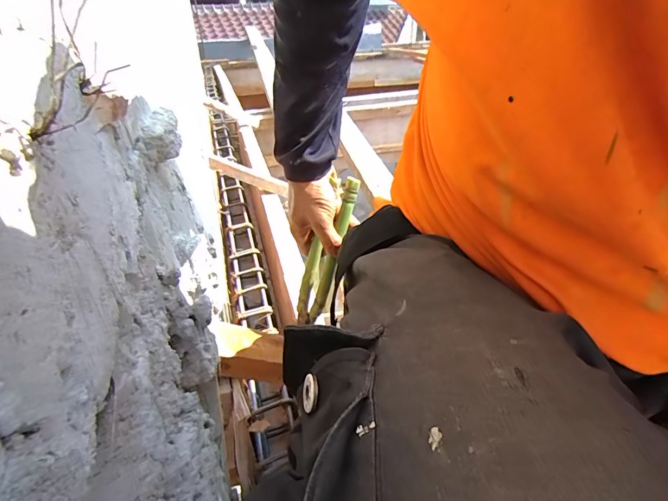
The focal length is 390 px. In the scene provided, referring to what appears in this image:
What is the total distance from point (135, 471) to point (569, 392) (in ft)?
0.595

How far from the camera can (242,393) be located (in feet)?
1.494

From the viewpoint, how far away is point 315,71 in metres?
0.401

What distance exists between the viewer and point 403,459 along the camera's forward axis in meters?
0.127

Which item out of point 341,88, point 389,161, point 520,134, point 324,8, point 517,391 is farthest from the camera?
point 389,161

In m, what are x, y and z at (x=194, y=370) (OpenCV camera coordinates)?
(-0.122, 0.104, 0.339)

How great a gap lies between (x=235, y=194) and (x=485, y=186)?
1363 mm

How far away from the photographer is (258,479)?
51.8cm

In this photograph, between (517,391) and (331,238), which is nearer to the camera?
(517,391)

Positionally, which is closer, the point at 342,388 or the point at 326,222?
the point at 342,388

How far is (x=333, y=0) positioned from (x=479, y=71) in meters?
0.256

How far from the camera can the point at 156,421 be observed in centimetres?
20.3

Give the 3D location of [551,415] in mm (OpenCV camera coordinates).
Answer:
(67, 51, 121)

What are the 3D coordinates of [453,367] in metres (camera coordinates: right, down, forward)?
(0.045, 0.044, 0.149)

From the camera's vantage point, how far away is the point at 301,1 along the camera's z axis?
0.353 meters

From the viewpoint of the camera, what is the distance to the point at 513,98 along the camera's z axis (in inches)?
5.89

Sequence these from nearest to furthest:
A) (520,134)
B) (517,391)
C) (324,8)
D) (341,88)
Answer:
(517,391)
(520,134)
(324,8)
(341,88)

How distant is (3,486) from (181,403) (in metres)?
0.181

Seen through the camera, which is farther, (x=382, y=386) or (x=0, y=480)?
(x=382, y=386)

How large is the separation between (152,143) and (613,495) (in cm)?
34.8

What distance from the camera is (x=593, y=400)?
13.2 cm

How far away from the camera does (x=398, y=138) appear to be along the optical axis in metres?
2.009

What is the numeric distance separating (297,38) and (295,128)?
0.095 m
